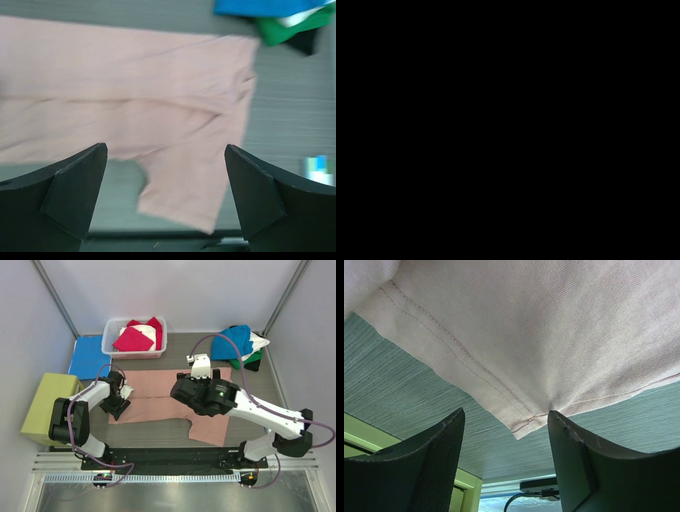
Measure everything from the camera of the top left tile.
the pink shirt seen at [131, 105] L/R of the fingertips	left
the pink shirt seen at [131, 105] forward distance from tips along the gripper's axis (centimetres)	22.9
